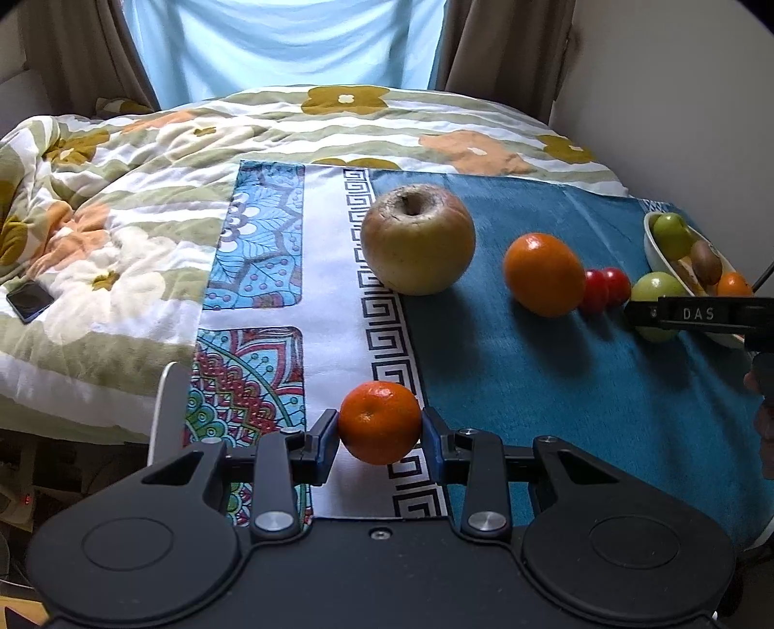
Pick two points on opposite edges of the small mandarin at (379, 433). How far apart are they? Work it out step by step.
Physical size ≈ 3.4 cm
Edge pixels: (379, 381), (379, 465)
Size in the image = 465 − 381 = 84 px
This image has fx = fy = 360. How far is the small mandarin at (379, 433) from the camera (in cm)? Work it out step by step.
Distance = focal length × physical size / size in the image = 360 × 3.4 / 84 = 14.6 cm
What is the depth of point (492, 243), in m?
0.289
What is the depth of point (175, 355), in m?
0.405
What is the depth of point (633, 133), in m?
0.874
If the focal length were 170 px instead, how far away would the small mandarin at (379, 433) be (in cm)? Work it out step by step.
Distance = focal length × physical size / size in the image = 170 × 3.4 / 84 = 6.9 cm
